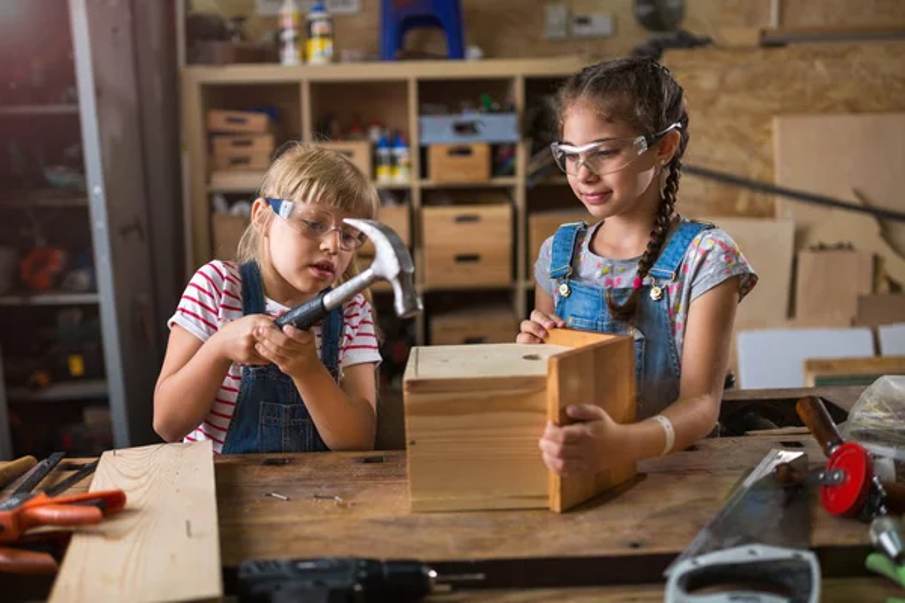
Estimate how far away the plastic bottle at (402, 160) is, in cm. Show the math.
Edge pixels: (401, 132), (400, 182)
True size ~ 26.2 cm
Apparent size = sqrt((401 - 400)**2 + (182 - 132)**2) = 50 px
Focal length ~ 840 px
Depth = focal length * true size / apparent size = 840 * 26.2 / 50 = 440.2 cm
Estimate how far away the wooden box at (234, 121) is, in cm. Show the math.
Edge pixels: (206, 120), (271, 122)
True size ~ 33.8 cm
Apparent size = sqrt((271 - 206)**2 + (122 - 120)**2) = 65 px
Depth = focal length * true size / apparent size = 840 * 33.8 / 65 = 436.8 cm
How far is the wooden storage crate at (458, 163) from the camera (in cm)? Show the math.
Edge pixels: (426, 164), (491, 162)
True size ~ 33.4 cm
Apparent size = sqrt((491 - 426)**2 + (164 - 162)**2) = 65 px
Depth = focal length * true size / apparent size = 840 * 33.4 / 65 = 431.6 cm
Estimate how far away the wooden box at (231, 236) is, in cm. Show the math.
Edge pixels: (229, 213), (229, 259)
True size ~ 24.0 cm
Apparent size = 259 - 213 = 46 px
Depth = focal length * true size / apparent size = 840 * 24.0 / 46 = 438.3 cm
